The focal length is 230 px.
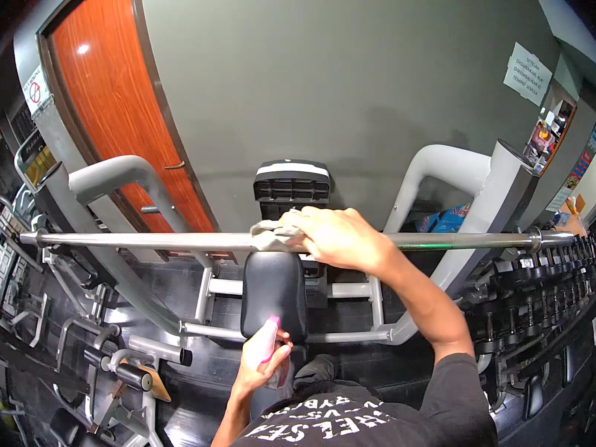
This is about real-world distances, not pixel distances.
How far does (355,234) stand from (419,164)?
0.649 m

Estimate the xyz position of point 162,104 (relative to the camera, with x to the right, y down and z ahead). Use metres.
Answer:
(-0.535, -0.477, 0.701)

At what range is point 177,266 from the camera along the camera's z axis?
1673mm

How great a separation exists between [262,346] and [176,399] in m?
1.496

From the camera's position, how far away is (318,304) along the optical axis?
1177 mm

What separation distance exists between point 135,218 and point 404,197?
1.626 meters

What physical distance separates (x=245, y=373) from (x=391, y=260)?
280 millimetres

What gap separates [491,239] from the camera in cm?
36.8

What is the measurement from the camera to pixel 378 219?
3.708ft

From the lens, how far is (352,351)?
3.803 ft

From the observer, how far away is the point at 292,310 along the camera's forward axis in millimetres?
774

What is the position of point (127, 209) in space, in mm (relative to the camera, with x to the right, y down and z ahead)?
(-1143, -107, 1217)

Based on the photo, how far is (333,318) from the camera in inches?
56.20

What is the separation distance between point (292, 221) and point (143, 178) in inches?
32.07

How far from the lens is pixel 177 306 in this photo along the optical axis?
1428mm

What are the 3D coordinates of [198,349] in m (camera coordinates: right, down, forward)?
(-0.683, 0.853, 1.283)

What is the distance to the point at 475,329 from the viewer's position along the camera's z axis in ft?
2.644
